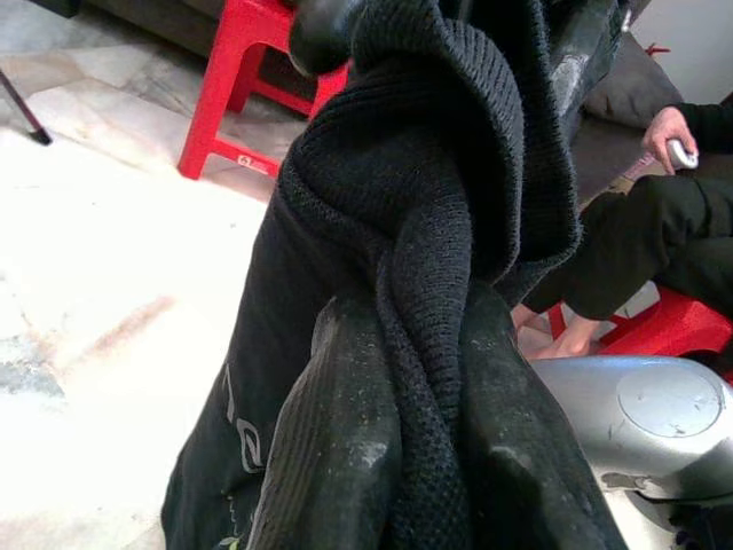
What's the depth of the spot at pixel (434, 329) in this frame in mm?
about 65 mm
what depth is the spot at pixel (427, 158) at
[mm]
about 79 mm
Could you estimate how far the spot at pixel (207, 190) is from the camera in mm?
about 1111 mm
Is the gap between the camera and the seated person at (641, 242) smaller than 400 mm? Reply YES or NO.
NO
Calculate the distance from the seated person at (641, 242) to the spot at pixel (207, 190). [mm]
about 947 mm
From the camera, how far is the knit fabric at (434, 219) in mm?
about 74 mm
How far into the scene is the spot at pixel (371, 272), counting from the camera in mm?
about 82 mm
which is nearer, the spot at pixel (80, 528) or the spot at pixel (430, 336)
the spot at pixel (430, 336)
